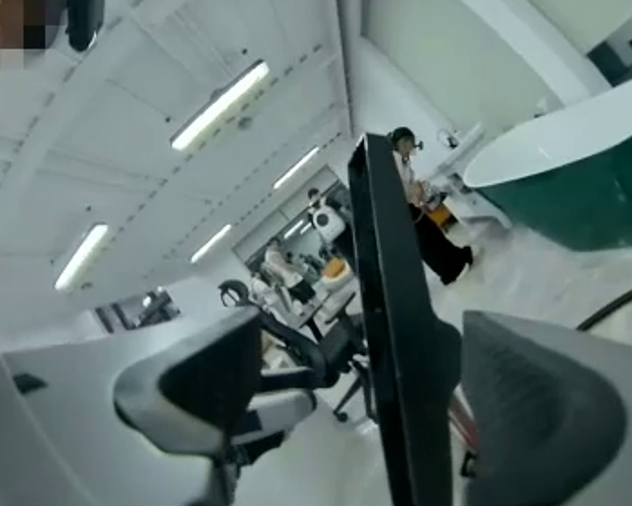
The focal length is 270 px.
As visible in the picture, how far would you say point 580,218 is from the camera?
0.85m

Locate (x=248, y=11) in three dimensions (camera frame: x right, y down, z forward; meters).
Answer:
(-0.679, -2.007, 1.765)

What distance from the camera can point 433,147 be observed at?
2.94 meters

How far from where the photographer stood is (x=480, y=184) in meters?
1.30

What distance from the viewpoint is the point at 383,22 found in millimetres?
1967

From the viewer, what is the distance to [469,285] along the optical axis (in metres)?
1.83

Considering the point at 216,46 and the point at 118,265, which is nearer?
the point at 216,46

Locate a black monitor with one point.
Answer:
[393,341]

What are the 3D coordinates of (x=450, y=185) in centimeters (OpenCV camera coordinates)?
(123.6, -57.7, 227.4)

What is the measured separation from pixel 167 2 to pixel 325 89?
9.858 ft

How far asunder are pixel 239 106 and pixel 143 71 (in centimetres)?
135.7

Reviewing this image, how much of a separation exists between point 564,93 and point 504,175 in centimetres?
60.4

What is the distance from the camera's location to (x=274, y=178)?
16.186 feet

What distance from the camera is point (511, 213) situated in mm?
1217

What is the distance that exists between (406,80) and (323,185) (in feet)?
9.37

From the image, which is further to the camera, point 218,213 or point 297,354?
point 218,213

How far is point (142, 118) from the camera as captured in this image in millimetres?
2165

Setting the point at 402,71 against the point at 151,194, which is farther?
the point at 151,194
